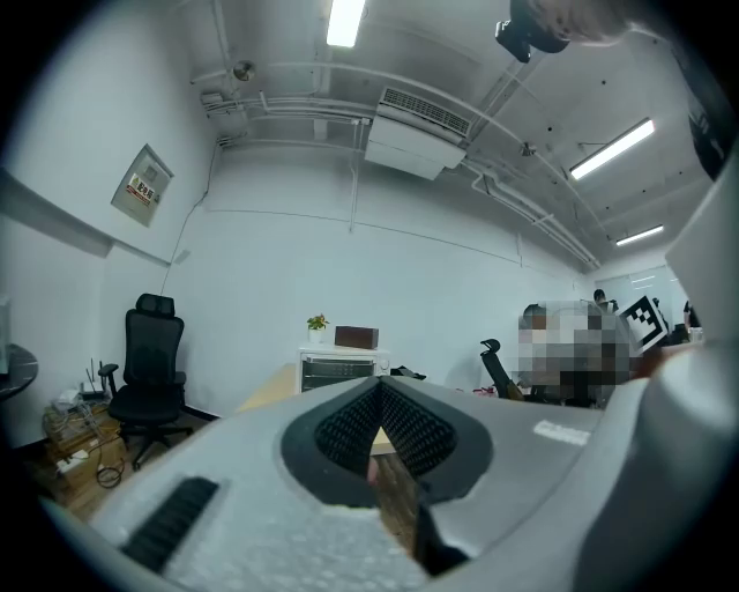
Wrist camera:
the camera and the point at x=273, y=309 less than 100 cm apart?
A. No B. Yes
A
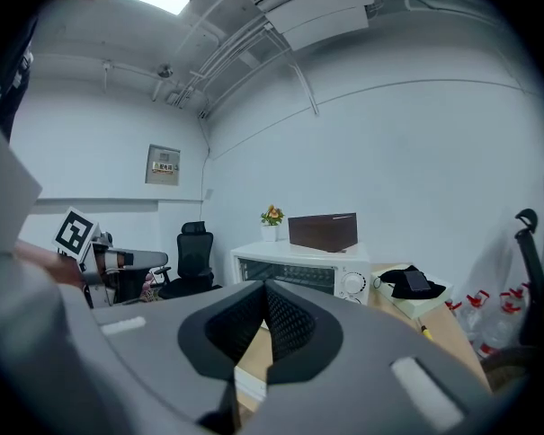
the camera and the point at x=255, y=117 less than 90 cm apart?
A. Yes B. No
B
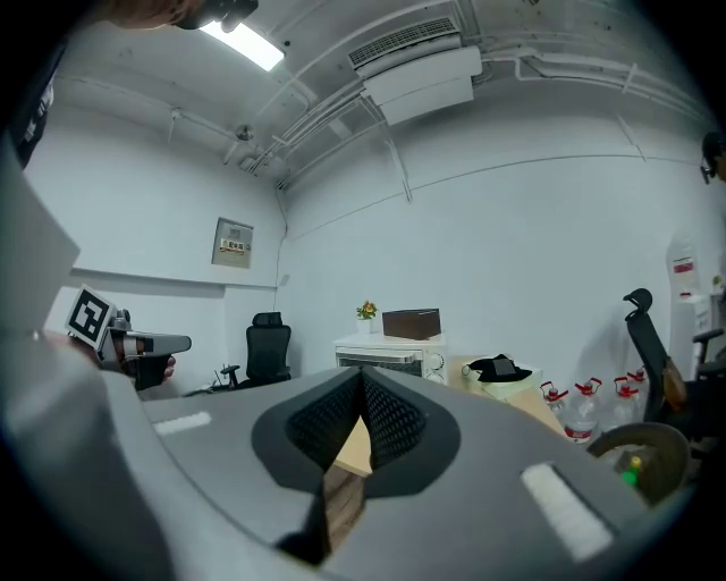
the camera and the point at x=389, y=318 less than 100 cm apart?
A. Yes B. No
A
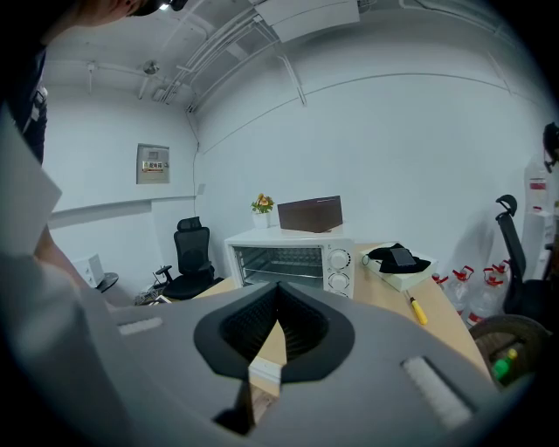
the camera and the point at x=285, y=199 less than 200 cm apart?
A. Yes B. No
A
